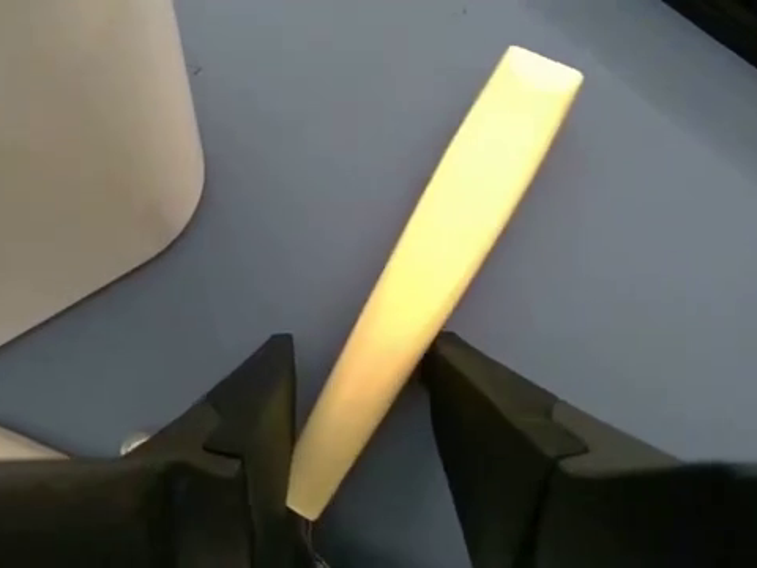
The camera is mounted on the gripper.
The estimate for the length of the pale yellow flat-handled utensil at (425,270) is 3.8 in.
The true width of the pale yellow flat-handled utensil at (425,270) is 0.6 in.
